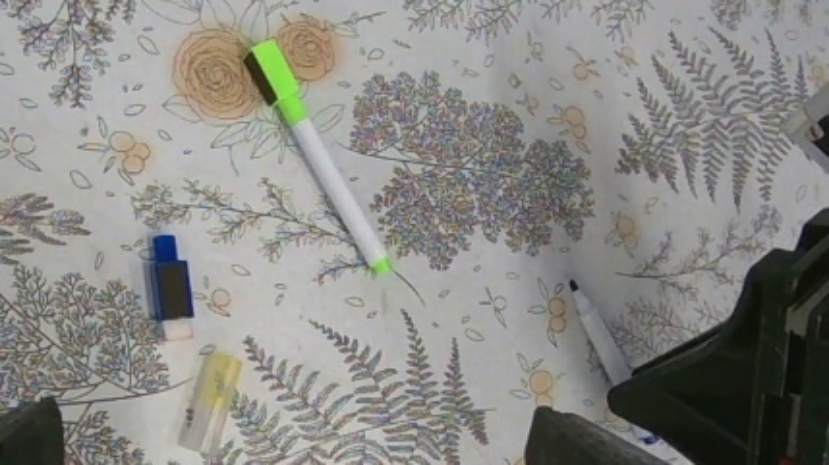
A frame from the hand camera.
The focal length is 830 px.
Are both of these false from the camera's view: 'the dark blue cap located at x=169, y=282 is right of the gripper' and 'the gripper is left of the dark blue cap located at x=169, y=282'? Answer in JSON. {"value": "yes"}
If you stood beside the camera facing the same way as the lens, which side is the dark blue cap located at x=169, y=282 on, right or left? Answer in JSON. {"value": "left"}
If each object's y is its pixel distance from the top edge of the image, which is nearer zero, the dark blue cap located at x=169, y=282 or the green cap located at x=277, y=78? Answer in JSON. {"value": "the green cap"}
